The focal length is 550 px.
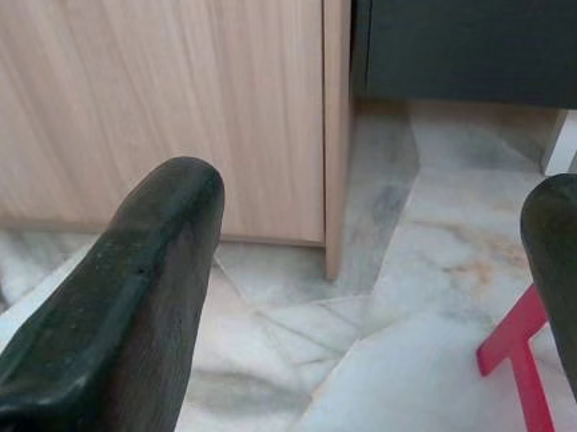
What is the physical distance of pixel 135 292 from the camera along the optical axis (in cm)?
6.6

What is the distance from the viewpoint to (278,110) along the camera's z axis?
0.593 meters

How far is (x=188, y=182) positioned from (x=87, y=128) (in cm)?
61.2

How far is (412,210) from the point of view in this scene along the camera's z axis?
3.023 feet

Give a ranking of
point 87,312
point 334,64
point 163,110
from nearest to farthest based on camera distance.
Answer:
point 87,312, point 334,64, point 163,110

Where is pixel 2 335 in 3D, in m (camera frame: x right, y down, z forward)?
(-0.398, 0.165, 0.805)

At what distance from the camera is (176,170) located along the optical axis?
0.333ft

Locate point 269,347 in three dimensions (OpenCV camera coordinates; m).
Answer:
(-0.025, 0.181, 0.769)

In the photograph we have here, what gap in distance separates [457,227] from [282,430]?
42.7 centimetres

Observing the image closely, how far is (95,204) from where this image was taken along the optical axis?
77.3 cm

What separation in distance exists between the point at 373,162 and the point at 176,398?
3.103 feet

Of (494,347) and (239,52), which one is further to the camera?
(494,347)

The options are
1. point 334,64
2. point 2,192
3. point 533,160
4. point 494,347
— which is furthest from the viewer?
point 533,160

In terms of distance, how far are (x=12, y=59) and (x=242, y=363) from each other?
0.463m

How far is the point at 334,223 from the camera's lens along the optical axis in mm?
728

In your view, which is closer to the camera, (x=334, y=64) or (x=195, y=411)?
(x=334, y=64)

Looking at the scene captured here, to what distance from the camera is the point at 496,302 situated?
0.792m

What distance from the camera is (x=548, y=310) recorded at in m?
0.095

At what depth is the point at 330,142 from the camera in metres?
0.618

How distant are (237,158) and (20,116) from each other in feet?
0.848

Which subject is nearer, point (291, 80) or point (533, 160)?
point (291, 80)

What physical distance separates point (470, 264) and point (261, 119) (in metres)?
0.433

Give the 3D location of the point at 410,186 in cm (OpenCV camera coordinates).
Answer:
(21.9, -5.3, 95.8)
